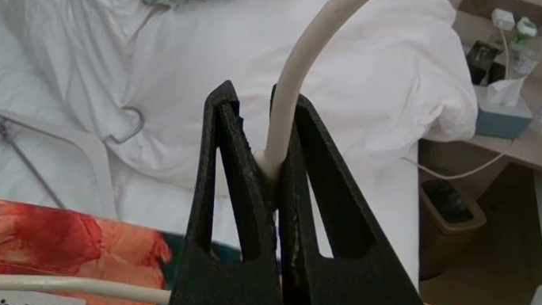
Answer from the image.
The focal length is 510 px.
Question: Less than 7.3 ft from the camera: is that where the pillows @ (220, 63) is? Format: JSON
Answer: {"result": true}

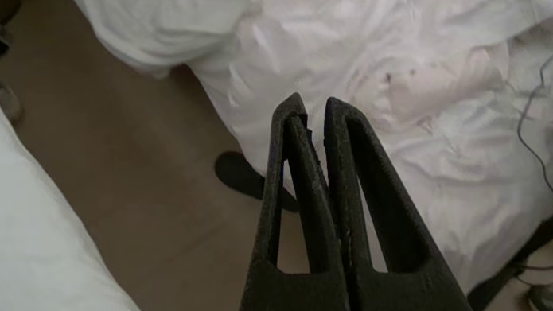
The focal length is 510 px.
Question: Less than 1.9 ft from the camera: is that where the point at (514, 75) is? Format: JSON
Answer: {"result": false}

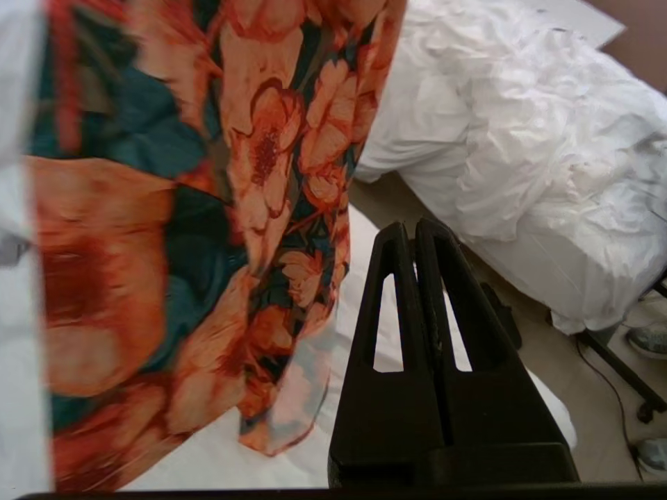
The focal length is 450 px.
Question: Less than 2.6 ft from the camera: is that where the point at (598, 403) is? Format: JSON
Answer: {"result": false}

